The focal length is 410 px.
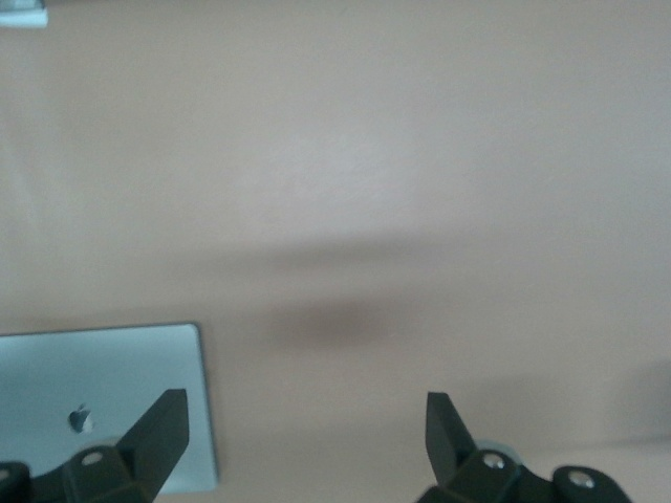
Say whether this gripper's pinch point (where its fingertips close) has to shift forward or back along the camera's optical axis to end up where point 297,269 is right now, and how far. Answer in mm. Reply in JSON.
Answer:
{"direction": "forward", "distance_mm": 306}

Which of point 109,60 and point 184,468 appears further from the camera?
point 184,468

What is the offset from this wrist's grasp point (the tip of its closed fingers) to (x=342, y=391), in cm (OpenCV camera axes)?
(1.6, 10.7, 32.3)

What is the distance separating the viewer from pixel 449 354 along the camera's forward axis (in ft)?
1.582

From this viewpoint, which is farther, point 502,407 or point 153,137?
point 502,407

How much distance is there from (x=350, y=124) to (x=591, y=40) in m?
0.280

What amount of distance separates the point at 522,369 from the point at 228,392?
1.167ft

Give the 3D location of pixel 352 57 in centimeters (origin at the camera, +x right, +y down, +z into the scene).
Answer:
(1.6, -21.5, 44.3)

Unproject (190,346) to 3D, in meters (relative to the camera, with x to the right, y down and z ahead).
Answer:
(-0.171, 0.108, 0.468)

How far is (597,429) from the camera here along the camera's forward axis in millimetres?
495

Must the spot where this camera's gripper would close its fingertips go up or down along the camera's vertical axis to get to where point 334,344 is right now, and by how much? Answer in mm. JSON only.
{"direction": "down", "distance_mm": 48}

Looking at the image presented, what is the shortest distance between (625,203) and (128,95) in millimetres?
576

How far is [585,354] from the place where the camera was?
484 mm

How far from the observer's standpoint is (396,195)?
0.460 m

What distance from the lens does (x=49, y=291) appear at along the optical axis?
47.3cm

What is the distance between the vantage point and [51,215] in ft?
1.517

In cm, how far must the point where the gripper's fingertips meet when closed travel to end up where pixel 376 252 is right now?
31.5

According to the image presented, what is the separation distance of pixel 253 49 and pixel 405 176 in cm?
21.7

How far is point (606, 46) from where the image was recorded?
442 mm

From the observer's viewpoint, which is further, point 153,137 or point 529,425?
point 529,425

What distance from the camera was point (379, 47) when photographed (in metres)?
0.442

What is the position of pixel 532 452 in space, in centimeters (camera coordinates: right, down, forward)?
(24.0, 24.7, 49.8)

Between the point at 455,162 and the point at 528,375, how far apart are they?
0.270m

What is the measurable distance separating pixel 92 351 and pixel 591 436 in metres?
0.611

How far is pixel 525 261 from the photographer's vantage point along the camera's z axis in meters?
0.470
